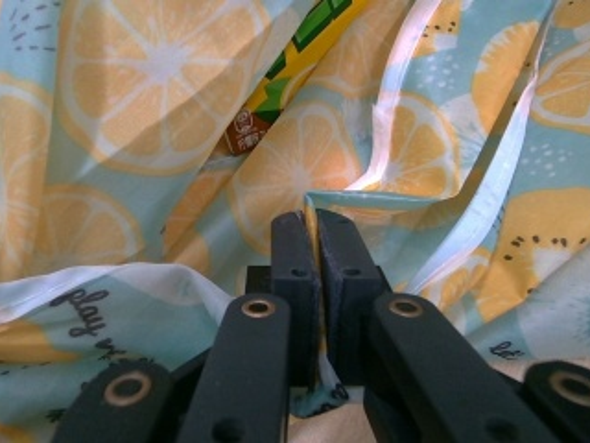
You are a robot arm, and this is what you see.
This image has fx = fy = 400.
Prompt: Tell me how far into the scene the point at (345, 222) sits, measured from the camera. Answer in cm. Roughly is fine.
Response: I'd estimate 10 cm.

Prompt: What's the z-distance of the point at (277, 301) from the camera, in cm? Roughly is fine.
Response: Somewhere near 7 cm.

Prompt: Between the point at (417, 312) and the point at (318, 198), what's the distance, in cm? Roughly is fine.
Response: That's roughly 5 cm.

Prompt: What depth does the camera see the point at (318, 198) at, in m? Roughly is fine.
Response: About 0.12 m.

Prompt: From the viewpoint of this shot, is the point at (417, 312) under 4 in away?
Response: Yes.

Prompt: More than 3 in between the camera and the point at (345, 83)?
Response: Yes.

